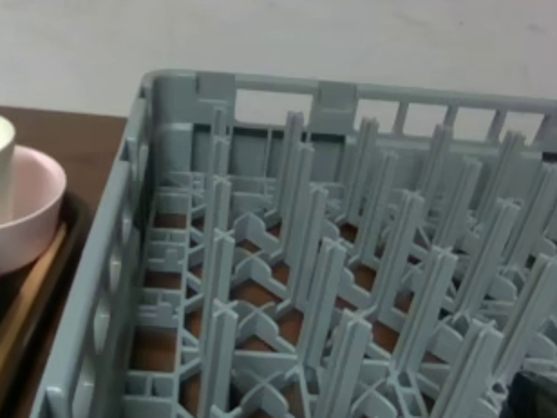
**Question:** please estimate depth for the point at (8, 158)
Reply in plain English.
**Answer:** Looks like 321 millimeters.

**Question:** distance from camera to the point at (440, 169)? Reply in plain English.
**Answer:** 436 millimeters or so.

**Question:** camera to the point at (351, 62) distance pls
Reply in plain English.
**Answer:** Close to 573 millimeters.

**Question:** closer to camera: the point at (453, 330) or the point at (518, 66)? Reply in plain English.
**Answer:** The point at (453, 330) is the nearer one.

